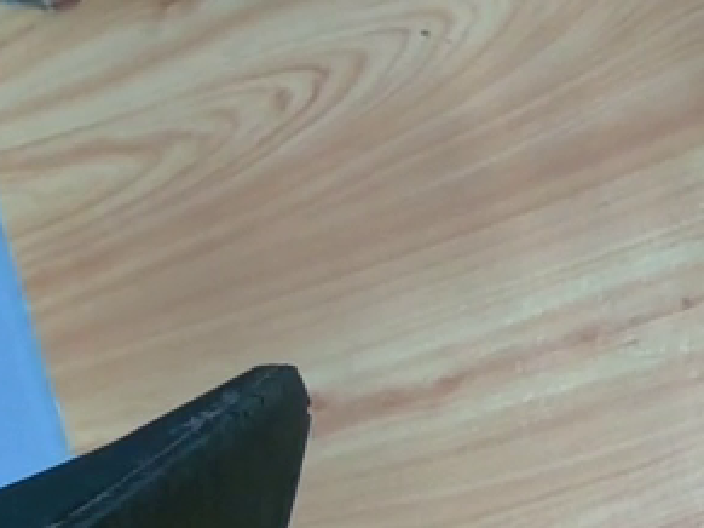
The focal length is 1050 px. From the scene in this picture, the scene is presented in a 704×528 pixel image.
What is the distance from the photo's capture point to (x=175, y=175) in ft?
1.43

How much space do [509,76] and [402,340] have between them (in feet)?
0.34

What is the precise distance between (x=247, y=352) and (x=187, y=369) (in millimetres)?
28

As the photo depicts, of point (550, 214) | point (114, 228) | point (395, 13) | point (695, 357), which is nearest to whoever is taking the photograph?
point (695, 357)

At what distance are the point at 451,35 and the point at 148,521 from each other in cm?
29.6

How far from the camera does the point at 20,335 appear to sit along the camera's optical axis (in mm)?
479

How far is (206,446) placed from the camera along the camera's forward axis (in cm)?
12.2

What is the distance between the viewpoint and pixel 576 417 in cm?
36.3

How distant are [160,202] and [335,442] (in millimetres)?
117

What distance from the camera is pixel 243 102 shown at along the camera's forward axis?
0.42 meters

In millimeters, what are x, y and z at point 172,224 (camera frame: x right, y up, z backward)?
(-67, 15, -437)

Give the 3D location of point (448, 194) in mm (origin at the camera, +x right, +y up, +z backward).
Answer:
(36, 25, -382)

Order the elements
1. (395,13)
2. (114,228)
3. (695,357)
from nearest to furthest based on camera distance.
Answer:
(695,357), (395,13), (114,228)

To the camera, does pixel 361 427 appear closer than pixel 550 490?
No

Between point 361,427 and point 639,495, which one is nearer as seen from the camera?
point 639,495

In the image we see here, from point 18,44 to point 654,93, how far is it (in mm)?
264

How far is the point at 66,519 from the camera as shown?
98mm

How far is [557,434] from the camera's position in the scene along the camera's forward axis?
0.37 m

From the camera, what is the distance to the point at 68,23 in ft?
1.49

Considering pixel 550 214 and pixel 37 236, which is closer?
pixel 550 214

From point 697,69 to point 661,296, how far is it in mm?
78

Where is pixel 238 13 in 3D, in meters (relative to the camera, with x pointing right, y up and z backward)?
(-0.041, 0.095, -0.419)

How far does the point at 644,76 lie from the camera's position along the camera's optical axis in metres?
0.35
